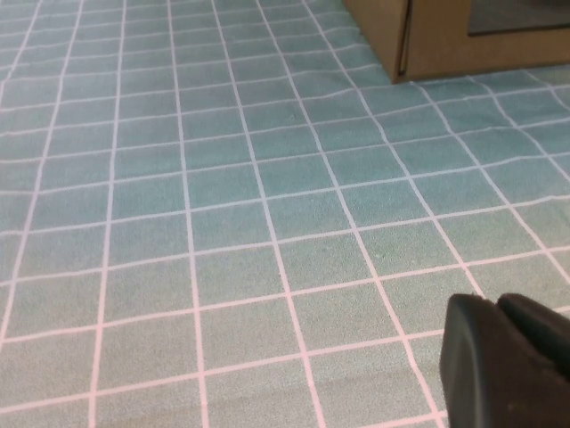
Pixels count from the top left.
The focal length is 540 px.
I'm wondering how far the box seen at column 427, row 40 is from point column 214, row 349. Around 290 mm, point to point.
Please tell me the depth of point column 512, row 365 as seen from the camera. The depth is 86 mm.
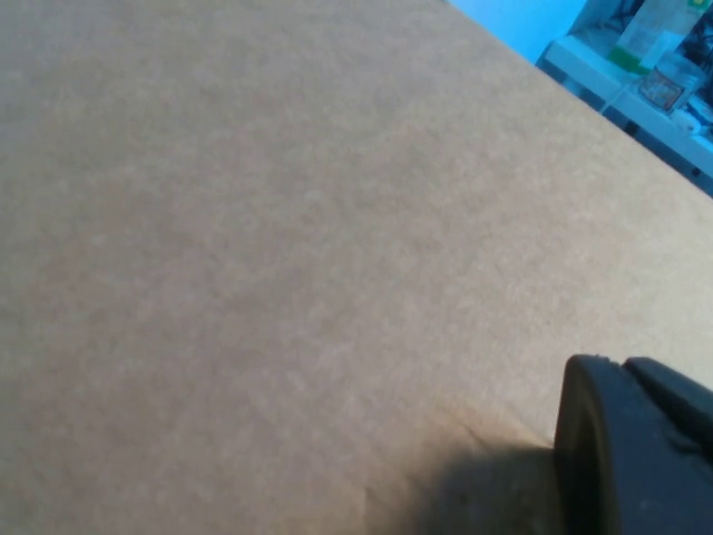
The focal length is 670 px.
I'm wondering how far point column 635, row 482 is from point column 692, row 414. Around 22 mm, point to point.
Please tell me the depth of point column 596, row 395 as seen from the camera. The depth is 103 mm.
